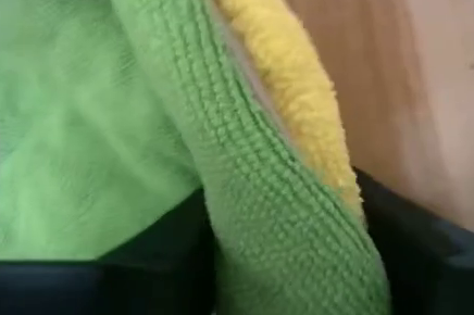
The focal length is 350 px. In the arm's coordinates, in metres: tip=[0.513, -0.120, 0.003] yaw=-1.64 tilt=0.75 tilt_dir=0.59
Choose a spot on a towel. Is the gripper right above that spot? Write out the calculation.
Towel: pixel (278, 205)
Going straight down, the gripper lands at: (286, 193)
Gap right in the image ~ 0.014 m (measured parallel to the ground, though from here the point appears left of the landing spot)
Gap up in the image ~ -0.004 m
Image right, in the arm's axes = (cos(yaw), sin(yaw)) = (cos(-1.64), sin(-1.64)) = (-0.069, -0.998)
Image up, in the arm's axes = (-sin(yaw), cos(yaw)) = (0.998, -0.069)
Move = gap right * image right + gap up * image up = 0.014 * (-0.069, -0.998) + (-0.004) * (0.998, -0.069) = (-0.005, -0.014) m
New position = tip + move = (0.513, -0.120) + (-0.005, -0.014) = (0.508, -0.134) m
Length of the move = sqrt((-0.005)**2 + (-0.014)**2) = 0.015 m
Lined up (within 0.02 m)? 0.015 < 0.02, so yes
